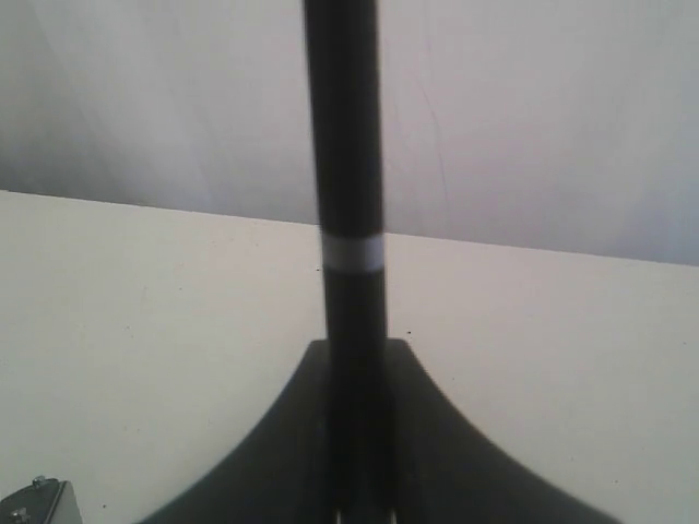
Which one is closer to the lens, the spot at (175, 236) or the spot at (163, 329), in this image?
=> Should be the spot at (163, 329).
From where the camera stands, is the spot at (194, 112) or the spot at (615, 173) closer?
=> The spot at (615, 173) is nearer the lens.
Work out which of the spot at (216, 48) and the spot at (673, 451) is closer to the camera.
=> The spot at (673, 451) sits closer.
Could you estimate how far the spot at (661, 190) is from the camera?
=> Depth: 513 millimeters.
